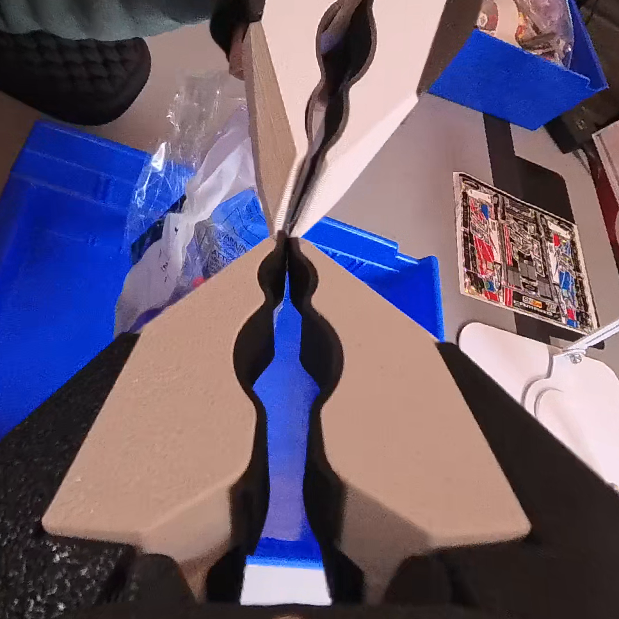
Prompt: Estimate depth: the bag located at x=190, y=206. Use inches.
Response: 7.6in

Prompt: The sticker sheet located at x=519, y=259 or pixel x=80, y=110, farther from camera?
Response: the sticker sheet located at x=519, y=259

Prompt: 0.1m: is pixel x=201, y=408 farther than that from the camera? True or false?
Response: false

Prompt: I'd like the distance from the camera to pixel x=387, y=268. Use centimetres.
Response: 39.5cm

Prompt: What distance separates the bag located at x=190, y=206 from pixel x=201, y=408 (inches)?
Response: 5.0in

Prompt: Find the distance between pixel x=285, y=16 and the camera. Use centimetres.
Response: 15.4cm

